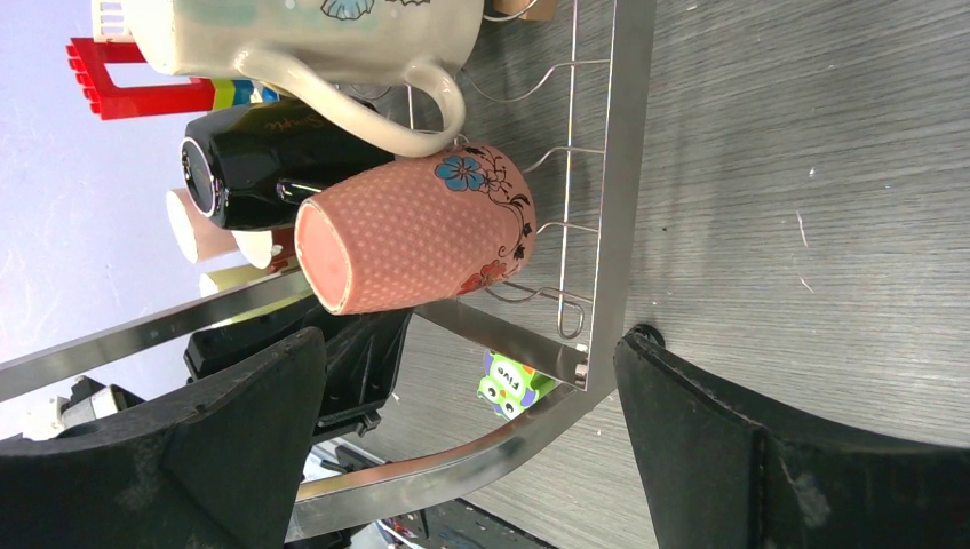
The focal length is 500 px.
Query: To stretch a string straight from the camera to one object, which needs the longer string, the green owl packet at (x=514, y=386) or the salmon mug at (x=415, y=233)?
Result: the green owl packet
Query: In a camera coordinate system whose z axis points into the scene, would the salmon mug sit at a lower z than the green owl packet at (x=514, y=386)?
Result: yes
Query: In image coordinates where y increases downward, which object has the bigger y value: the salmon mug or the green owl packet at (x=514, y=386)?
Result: the green owl packet
